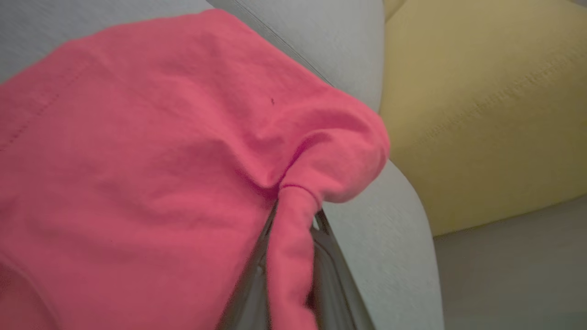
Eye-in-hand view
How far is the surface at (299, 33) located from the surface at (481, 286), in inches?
24.3 inches
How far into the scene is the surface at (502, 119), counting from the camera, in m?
0.336 meters
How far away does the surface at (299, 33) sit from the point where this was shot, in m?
0.415 meters
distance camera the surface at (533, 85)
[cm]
30.3 centimeters
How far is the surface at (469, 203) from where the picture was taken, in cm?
46.0 centimeters
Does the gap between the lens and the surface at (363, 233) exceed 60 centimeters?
Nope
